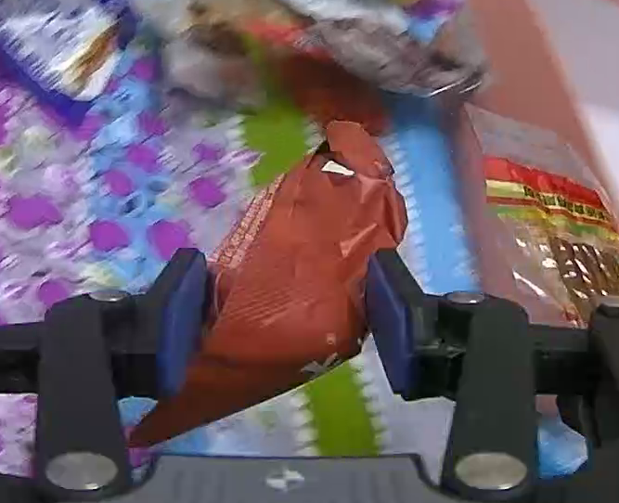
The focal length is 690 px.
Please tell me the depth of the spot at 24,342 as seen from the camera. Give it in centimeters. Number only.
9.3

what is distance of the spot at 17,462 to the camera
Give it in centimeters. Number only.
25.6

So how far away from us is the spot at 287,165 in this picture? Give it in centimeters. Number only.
42.0

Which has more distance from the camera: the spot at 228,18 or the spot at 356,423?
spot at 228,18

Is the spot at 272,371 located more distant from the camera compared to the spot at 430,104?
no

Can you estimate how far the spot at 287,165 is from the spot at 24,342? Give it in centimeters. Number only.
33.5

